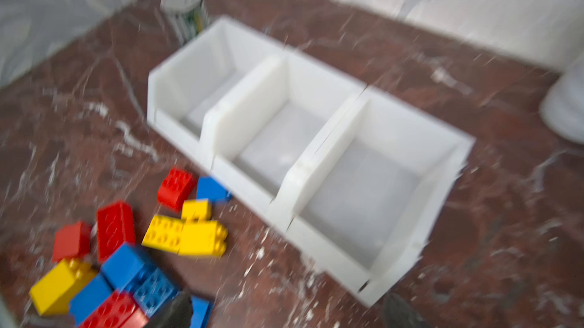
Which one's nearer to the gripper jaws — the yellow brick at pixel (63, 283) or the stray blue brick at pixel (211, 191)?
stray blue brick
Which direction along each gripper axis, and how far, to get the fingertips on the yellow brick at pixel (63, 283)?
left: 0.236 m; down: 0.113 m; forward: 0.103 m
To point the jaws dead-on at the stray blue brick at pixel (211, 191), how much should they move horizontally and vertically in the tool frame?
left: 0.091 m; down: 0.055 m
